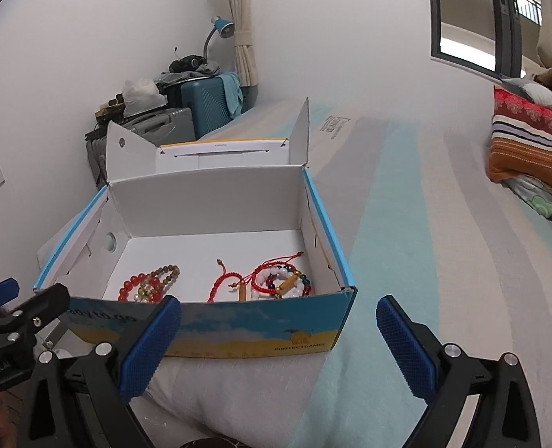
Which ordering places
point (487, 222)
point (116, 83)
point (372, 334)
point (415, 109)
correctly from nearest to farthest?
point (372, 334) < point (487, 222) < point (116, 83) < point (415, 109)

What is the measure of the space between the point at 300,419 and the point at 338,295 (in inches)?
5.64

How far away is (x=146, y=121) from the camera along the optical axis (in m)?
0.796

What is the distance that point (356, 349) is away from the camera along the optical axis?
0.244 metres

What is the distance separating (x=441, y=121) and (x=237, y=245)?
1.213 meters

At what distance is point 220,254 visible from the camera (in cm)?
37.4

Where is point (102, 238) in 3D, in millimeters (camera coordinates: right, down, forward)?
(-280, 21, 316)

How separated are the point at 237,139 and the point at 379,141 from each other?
0.598 m

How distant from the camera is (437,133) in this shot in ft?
3.129

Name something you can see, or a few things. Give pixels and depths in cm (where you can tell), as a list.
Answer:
- red bead bracelet (133, 282)
- bed (412, 251): 36.7 cm
- brown bead bracelet (168, 271)
- open cardboard box (259, 335): 20.5 cm
- red cord bracelet (222, 284)

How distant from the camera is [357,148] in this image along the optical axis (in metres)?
0.816

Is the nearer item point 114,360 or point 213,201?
point 114,360

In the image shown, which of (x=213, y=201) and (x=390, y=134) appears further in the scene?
(x=390, y=134)

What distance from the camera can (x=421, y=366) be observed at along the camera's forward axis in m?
0.060

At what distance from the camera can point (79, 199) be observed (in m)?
0.787

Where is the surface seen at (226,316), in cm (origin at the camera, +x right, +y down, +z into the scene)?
(-4.0, 7.4, 18.1)

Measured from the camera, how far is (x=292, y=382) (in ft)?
0.717

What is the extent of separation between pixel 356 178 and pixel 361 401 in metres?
0.535
